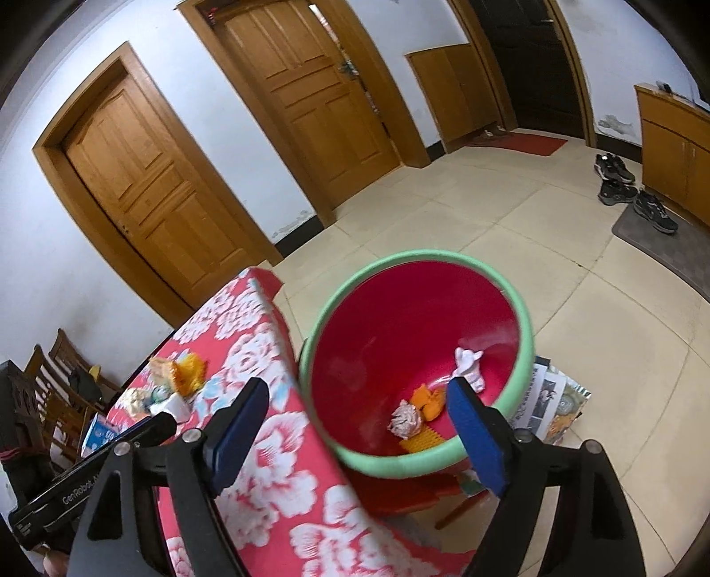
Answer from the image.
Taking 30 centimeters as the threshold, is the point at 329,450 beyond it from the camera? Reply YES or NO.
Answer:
NO
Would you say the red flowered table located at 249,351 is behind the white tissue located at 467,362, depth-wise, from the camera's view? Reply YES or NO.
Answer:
NO
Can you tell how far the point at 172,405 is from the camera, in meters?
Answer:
0.270 meters
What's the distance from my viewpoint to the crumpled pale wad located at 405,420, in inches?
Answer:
15.6 inches
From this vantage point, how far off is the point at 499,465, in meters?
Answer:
0.062 meters
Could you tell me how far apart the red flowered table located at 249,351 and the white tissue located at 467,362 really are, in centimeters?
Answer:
31.9 centimeters
